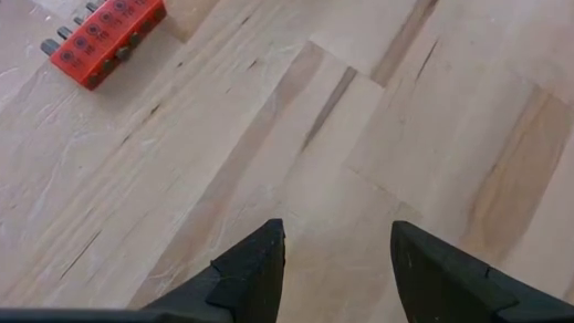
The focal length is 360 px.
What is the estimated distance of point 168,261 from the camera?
0.14 m

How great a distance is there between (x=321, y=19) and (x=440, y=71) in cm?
6.2

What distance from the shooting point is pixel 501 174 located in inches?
6.38

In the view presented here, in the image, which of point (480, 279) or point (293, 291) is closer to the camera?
point (480, 279)

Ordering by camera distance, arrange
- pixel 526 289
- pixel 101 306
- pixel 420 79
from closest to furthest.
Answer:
pixel 526 289
pixel 101 306
pixel 420 79

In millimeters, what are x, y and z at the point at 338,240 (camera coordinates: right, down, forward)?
(22, 34, 151)

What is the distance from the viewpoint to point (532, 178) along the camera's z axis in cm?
16.3

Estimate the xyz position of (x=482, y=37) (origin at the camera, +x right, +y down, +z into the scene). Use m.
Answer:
(0.098, -0.062, 0.176)

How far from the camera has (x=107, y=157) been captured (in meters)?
0.15

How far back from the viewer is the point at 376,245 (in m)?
0.15

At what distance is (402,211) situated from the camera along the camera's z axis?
6.11 inches

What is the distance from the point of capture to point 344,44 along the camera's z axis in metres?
0.17

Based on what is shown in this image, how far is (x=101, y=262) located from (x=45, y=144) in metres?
0.05

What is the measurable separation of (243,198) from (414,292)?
3.33 inches

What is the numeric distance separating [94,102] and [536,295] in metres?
0.17

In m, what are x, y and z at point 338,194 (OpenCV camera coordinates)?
(0.023, 0.014, 0.155)

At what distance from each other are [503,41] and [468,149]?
0.201ft

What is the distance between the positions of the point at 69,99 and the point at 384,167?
13.8 centimetres

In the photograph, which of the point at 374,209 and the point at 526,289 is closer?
the point at 526,289

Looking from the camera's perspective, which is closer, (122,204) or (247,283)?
(247,283)

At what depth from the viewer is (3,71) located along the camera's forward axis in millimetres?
155

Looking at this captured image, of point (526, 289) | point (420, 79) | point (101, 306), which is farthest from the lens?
point (420, 79)

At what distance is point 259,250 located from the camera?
83 millimetres
